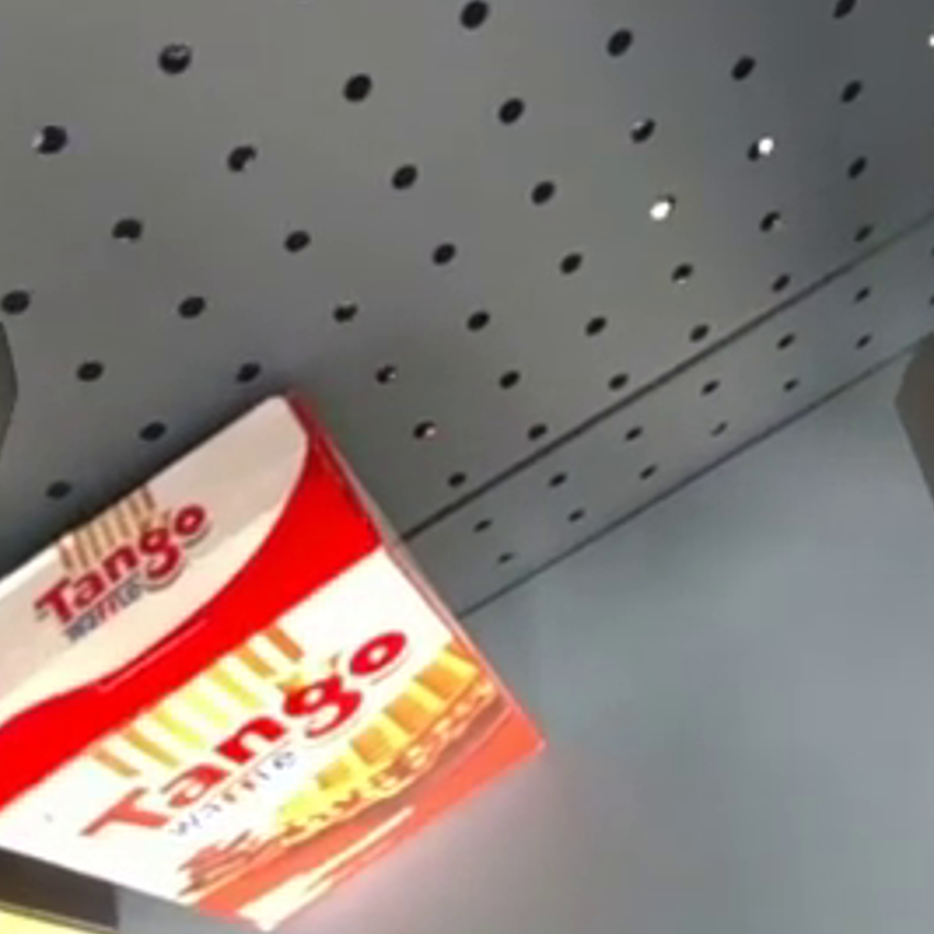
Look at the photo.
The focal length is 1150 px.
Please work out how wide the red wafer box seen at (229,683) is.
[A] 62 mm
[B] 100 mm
B
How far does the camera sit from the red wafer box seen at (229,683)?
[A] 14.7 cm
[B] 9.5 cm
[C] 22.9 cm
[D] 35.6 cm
C
